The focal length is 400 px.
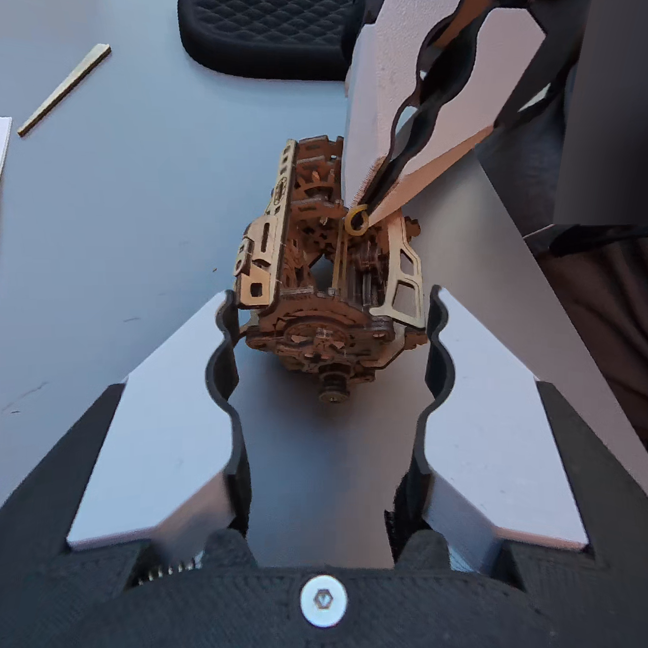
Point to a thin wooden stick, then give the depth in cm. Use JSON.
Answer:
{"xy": [66, 90], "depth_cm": 26.1}

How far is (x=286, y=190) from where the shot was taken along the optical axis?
0.15 meters

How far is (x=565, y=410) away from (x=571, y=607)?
0.04 m

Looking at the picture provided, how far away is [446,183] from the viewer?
0.27 meters

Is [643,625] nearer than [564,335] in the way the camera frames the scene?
Yes

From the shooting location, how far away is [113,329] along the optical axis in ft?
0.61

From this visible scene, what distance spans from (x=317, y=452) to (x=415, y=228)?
10.5 cm

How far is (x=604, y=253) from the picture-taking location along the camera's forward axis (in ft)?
0.86

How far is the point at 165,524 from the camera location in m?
0.06

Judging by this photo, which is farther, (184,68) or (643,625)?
(184,68)

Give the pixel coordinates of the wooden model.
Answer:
(313,263)

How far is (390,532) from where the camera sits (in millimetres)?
160

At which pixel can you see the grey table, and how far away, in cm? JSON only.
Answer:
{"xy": [120, 212], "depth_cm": 22.1}

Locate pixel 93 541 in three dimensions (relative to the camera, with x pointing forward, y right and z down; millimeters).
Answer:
(62, -35, 34)

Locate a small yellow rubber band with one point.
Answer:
(357, 221)

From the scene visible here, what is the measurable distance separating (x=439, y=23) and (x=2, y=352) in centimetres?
21.9

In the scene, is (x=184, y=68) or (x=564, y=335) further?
(x=184, y=68)

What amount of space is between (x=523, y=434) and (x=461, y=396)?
0.01m

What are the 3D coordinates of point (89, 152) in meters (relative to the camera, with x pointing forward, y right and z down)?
(0.239, -0.138, -0.101)

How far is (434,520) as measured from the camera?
7.1 centimetres

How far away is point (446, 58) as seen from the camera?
0.16 metres
